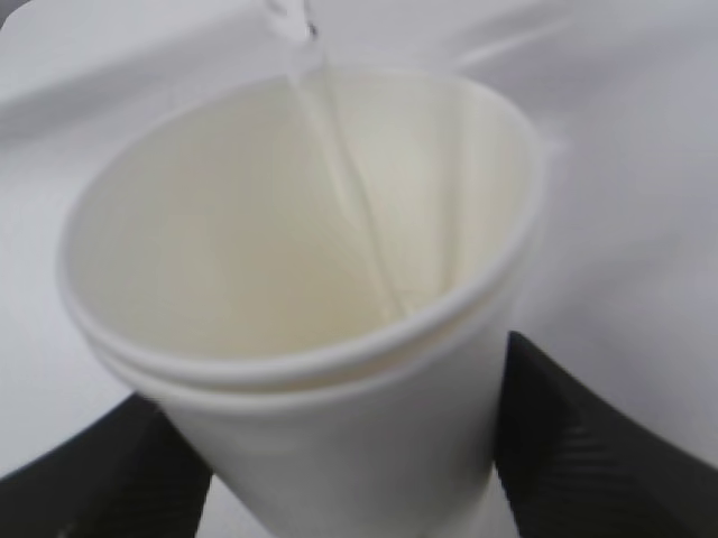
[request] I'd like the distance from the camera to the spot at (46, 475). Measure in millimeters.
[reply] Depth: 70 mm.
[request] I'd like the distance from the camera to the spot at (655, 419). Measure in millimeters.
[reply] Depth: 157 mm.
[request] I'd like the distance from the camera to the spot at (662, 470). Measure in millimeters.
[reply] Depth: 68 mm.
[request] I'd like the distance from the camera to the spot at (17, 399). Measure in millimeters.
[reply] Depth: 225 mm.
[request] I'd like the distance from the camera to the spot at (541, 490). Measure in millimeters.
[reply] Depth: 90 mm.
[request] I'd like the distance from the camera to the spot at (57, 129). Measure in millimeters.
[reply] Depth: 374 mm.
